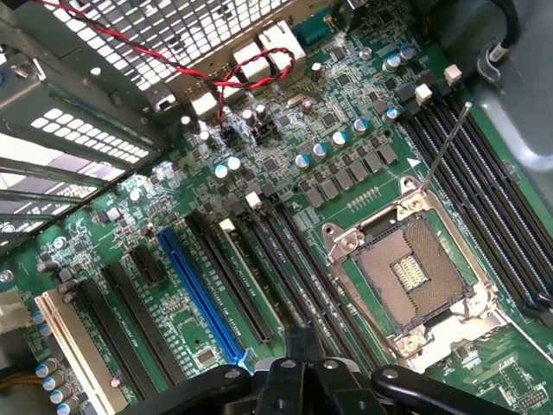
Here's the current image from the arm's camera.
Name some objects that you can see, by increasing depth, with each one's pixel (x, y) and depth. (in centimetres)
1. black cable: [512, 25]; 16.2 cm
2. green motherboard: [251, 215]; 21.1 cm

